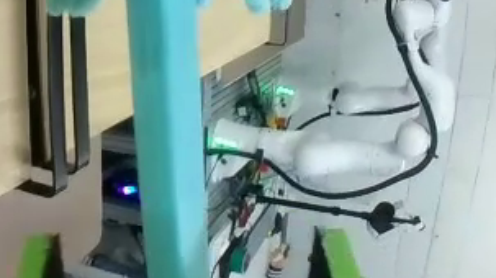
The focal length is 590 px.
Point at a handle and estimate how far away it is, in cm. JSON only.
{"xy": [172, 242], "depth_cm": 11.9}
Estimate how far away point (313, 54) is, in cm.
333.7
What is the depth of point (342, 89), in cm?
271.9
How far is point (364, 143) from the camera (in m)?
1.957
